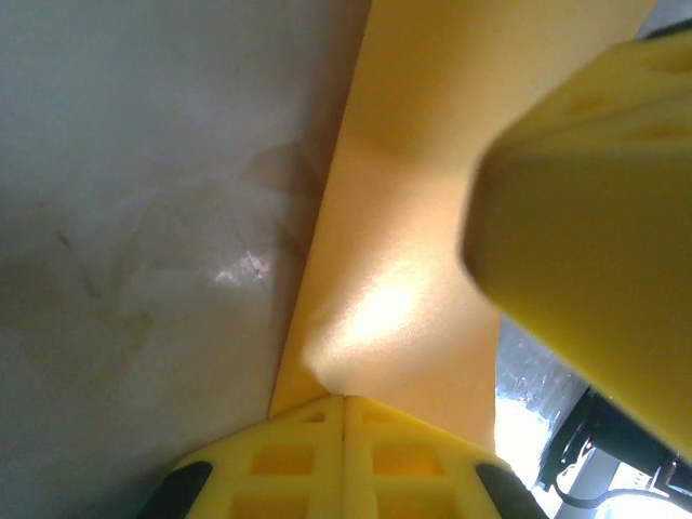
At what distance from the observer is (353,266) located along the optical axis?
0.081m

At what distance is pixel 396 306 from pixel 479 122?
0.148ft

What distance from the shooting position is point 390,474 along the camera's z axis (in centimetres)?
7.2

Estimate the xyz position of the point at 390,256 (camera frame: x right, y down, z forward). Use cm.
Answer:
(1.1, -0.1, 8.8)

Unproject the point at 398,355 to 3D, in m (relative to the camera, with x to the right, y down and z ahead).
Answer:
(0.015, 0.023, 0.104)

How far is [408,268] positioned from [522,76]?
0.055 m

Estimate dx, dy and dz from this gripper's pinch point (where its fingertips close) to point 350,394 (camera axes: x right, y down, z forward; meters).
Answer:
(0.002, -0.005, 0.002)

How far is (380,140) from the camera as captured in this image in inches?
2.92

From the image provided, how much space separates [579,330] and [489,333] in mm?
110

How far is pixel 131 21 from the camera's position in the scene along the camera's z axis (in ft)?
0.139

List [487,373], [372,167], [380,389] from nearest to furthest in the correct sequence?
[372,167], [380,389], [487,373]

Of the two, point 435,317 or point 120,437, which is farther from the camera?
point 435,317

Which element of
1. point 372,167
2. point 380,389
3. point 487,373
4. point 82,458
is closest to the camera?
point 82,458

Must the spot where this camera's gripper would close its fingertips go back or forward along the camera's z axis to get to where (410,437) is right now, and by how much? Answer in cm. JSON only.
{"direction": "back", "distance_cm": 2.2}

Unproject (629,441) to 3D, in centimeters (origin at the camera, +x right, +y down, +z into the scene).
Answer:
(27.1, 16.6, 39.1)

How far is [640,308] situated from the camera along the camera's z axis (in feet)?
0.114

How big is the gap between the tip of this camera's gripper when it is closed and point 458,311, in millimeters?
48

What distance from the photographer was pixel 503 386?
0.188 m

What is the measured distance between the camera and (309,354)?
80mm

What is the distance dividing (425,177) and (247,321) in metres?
0.046

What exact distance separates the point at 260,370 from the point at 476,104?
70 mm

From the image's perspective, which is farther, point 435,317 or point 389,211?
point 435,317

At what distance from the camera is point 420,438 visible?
0.072m

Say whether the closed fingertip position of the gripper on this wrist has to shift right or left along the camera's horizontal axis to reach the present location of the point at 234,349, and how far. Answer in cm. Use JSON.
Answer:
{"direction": "left", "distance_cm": 1.7}

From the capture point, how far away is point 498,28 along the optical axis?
87 millimetres
